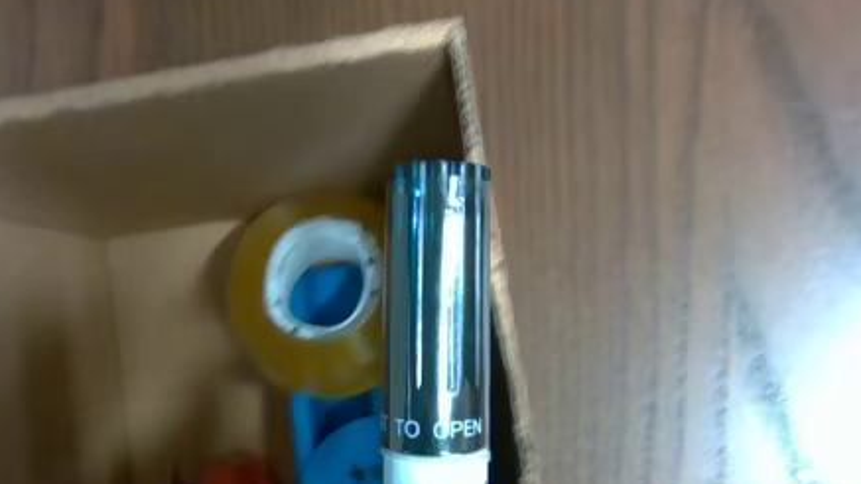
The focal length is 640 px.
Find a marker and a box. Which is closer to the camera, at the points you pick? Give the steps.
Marker: pixel (434, 422), depth ≈ 7.9 cm
Box: pixel (18, 376), depth ≈ 17.4 cm
Compare the depths: 7.9 < 17.4
Closer to the camera: marker
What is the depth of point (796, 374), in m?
0.189
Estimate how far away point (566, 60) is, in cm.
19.8
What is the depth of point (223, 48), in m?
0.213
